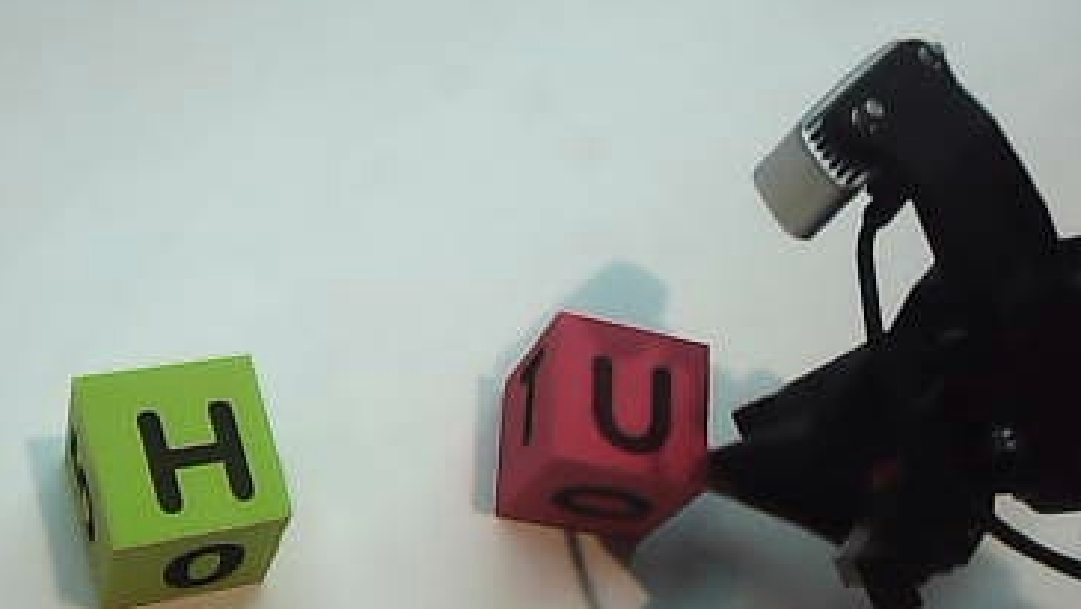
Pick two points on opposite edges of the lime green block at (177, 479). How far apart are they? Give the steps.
Real span: about 6.5 cm
Opposite edges: (156, 368), (199, 590)
Span in pixels = sqrt((199 - 156)^2 + (590 - 368)^2) = 226 px
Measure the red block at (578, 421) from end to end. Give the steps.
Real span: about 6.7 cm
Opposite edges: (504, 408), (706, 445)
Span in pixels = sqrt((706 - 504)^2 + (445 - 408)^2) = 205 px
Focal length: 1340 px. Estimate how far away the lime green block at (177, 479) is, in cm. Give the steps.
Distance from the camera = focal length * real span / span in pixels = 1340 * 6.5 / 226 = 38.5 cm
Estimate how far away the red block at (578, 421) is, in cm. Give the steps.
Distance from the camera = focal length * real span / span in pixels = 1340 * 6.7 / 205 = 43.8 cm
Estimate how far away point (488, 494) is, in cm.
44.1
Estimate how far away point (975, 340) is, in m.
0.341
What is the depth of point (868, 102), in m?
0.340
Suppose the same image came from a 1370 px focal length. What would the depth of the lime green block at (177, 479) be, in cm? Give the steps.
Distance from the camera = focal length * real span / span in pixels = 1370 * 6.5 / 226 = 39.4 cm
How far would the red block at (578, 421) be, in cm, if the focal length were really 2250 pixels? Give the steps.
Distance from the camera = focal length * real span / span in pixels = 2250 * 6.7 / 205 = 73.5 cm
